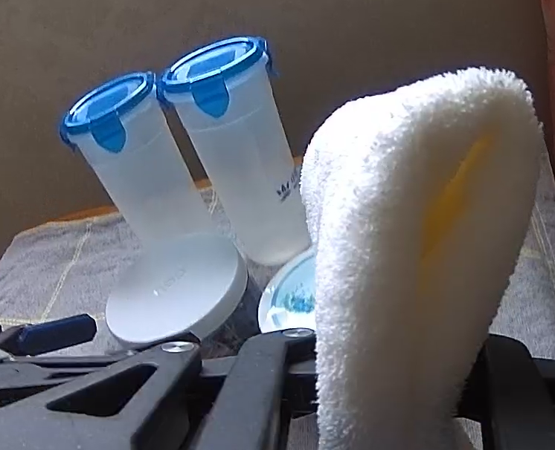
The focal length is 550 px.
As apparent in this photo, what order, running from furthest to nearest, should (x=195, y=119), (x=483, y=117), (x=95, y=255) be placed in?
(x=95, y=255) → (x=195, y=119) → (x=483, y=117)

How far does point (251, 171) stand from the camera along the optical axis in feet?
1.300

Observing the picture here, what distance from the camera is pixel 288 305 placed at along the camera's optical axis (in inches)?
12.66

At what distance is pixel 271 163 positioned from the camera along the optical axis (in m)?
0.398

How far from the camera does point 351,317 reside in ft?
0.257

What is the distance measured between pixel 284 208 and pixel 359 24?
1.215 ft

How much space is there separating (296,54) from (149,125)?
378 millimetres

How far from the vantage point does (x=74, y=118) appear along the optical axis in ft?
1.281

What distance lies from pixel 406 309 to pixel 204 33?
0.697 m

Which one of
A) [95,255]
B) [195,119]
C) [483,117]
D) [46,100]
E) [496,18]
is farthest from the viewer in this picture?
[46,100]

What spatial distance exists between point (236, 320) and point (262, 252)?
112 millimetres

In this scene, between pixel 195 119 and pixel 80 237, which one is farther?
pixel 80 237

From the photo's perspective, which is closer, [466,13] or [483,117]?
[483,117]

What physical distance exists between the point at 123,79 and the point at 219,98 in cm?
11.4

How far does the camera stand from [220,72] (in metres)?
0.345

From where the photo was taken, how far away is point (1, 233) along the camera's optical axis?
983 millimetres

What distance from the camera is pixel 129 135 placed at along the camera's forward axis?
377 mm

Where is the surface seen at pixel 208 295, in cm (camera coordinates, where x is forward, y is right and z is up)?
(33.1, -4.2, -4.2)

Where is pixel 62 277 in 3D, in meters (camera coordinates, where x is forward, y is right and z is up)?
(0.548, -0.226, -0.056)

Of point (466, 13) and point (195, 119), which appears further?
point (466, 13)

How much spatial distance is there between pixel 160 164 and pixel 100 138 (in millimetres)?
54

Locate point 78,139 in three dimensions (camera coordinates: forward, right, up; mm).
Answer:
(381, -146, 58)

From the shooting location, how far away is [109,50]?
29.16 inches
